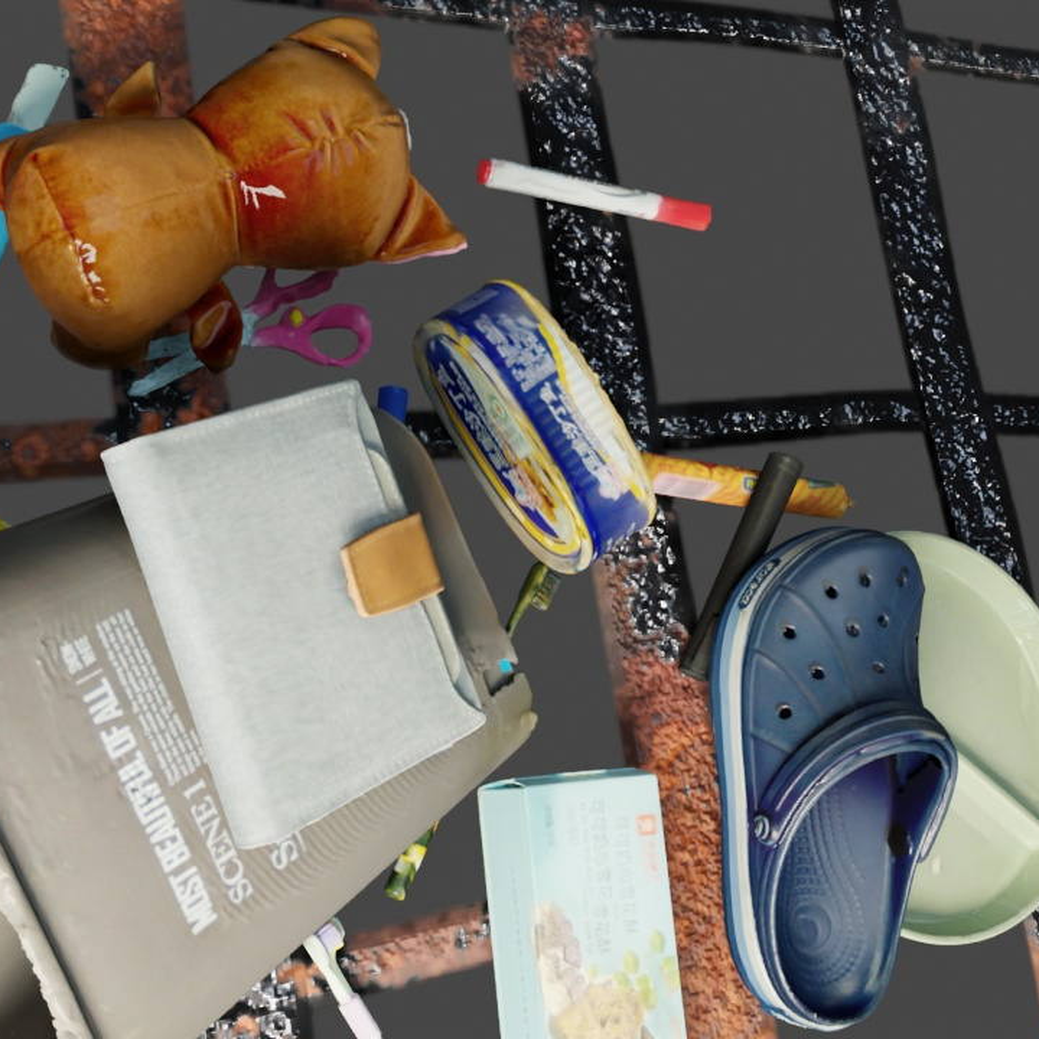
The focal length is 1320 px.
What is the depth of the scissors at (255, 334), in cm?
64.6
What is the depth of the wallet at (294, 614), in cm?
42.8
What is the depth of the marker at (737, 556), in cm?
71.1
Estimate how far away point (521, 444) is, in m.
0.639
